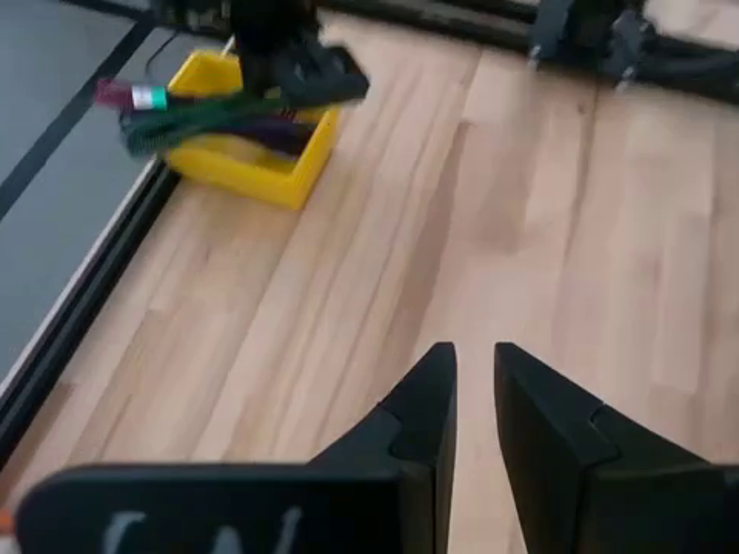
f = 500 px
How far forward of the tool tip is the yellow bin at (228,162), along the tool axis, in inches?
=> 13.3 inches ahead.
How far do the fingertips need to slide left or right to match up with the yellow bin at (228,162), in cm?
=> About 18.6 centimeters left.
